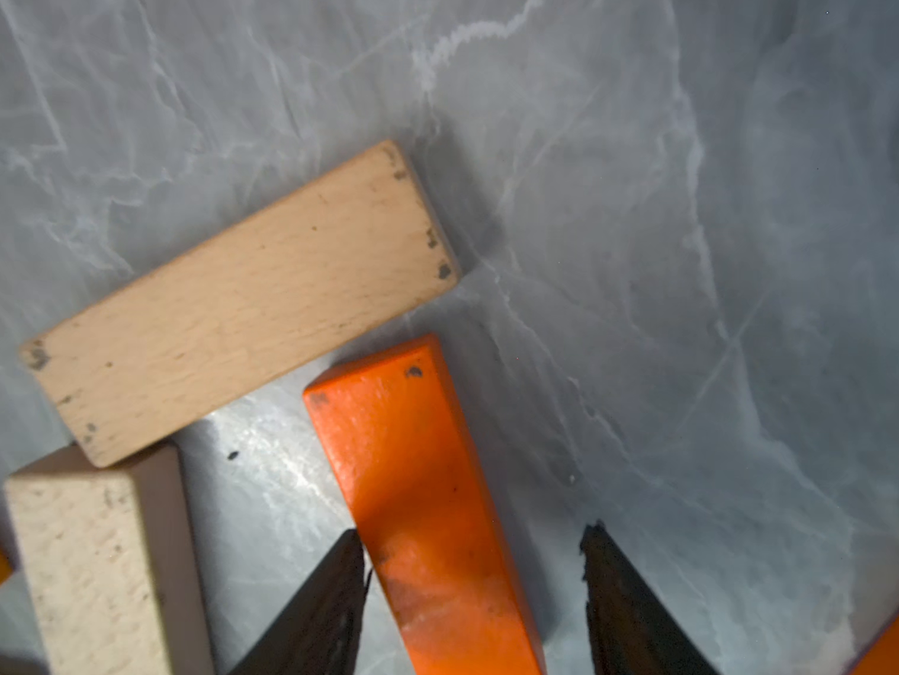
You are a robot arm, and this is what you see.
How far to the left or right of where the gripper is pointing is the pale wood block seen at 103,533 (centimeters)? 8.7cm to the left
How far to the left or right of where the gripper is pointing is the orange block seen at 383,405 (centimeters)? 2.0cm to the left
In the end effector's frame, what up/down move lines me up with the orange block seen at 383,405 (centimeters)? 3.6cm up
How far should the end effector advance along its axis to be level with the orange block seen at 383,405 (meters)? 0.006m
